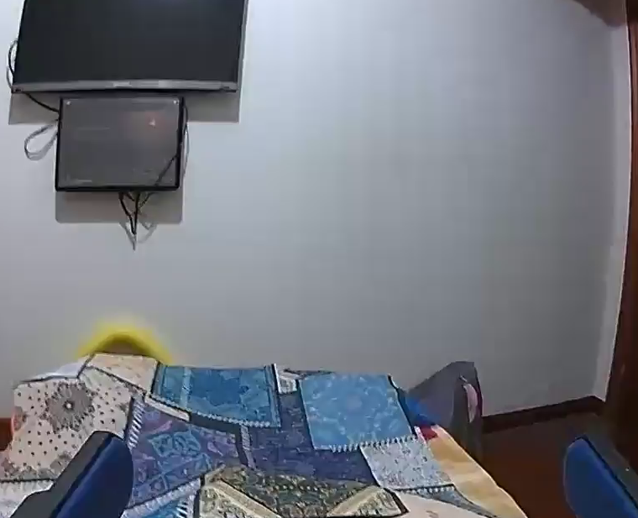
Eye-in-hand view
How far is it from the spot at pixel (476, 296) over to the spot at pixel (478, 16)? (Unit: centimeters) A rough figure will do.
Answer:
112 centimeters
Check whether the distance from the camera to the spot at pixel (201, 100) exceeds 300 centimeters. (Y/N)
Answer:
N
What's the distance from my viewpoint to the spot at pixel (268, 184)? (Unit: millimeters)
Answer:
1672 millimeters
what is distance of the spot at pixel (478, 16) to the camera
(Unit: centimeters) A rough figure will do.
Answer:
182 centimeters
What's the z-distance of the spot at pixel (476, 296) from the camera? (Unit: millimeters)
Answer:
1943 millimeters
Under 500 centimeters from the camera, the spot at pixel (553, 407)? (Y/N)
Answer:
Y
